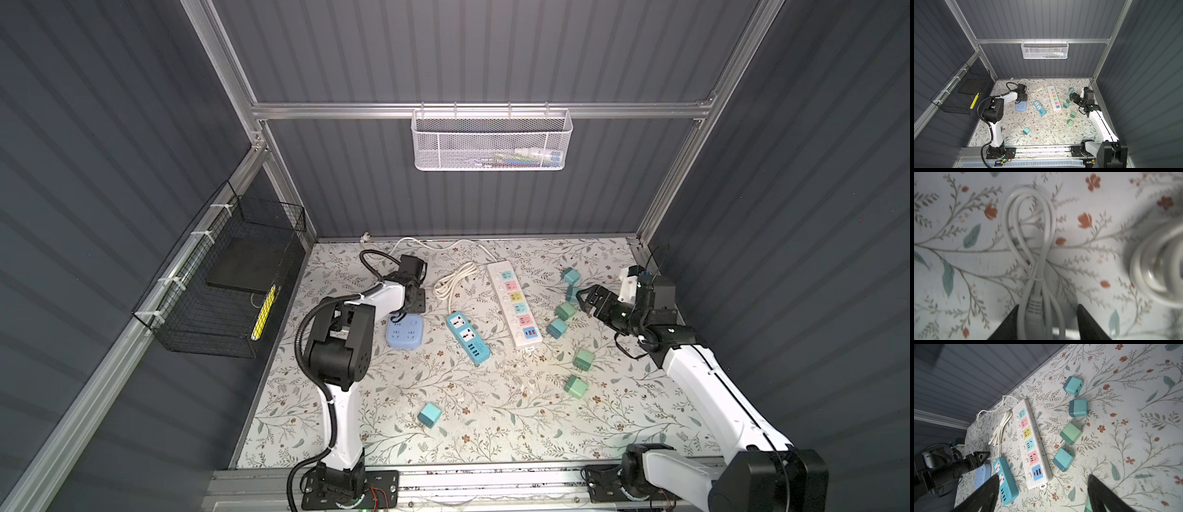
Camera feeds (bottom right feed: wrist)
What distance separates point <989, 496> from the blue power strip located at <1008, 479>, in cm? 31.2
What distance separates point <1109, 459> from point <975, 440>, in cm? 74.2
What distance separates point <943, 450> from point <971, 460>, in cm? 9.7
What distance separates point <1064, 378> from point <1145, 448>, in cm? 27.8
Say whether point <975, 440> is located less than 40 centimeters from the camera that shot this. No
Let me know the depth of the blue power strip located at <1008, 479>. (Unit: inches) 13.6
